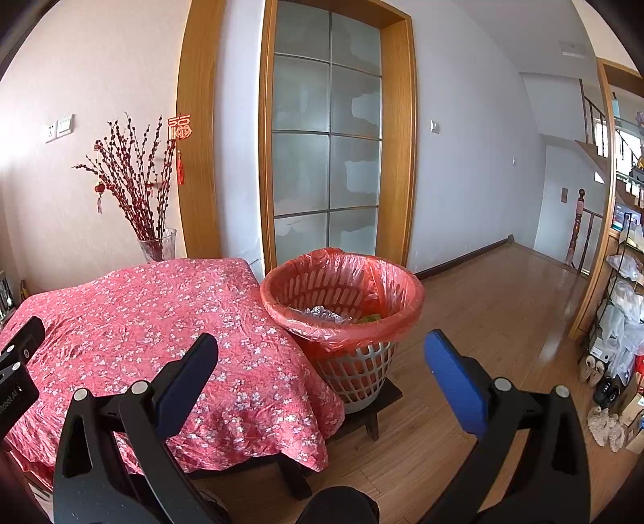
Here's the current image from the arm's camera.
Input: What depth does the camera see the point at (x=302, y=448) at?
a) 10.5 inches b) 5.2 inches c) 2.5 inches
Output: a) 10.5 inches
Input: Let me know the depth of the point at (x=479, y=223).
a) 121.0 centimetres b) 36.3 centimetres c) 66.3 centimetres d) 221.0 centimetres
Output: d) 221.0 centimetres
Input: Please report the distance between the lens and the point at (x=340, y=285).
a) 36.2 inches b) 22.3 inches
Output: b) 22.3 inches
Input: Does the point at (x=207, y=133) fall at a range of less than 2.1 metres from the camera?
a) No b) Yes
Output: b) Yes
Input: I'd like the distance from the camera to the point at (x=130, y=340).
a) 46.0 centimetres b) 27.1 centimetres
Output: b) 27.1 centimetres
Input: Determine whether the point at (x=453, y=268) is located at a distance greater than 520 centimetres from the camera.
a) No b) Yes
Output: a) No
